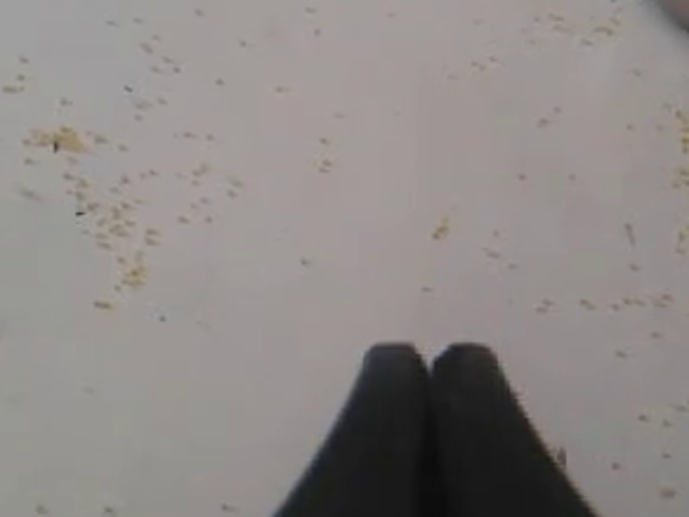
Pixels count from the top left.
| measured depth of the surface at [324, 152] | 30.3 centimetres |
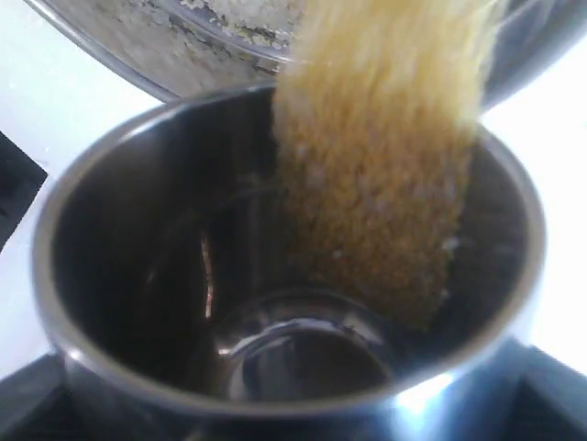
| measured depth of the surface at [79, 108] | 39.7 centimetres |
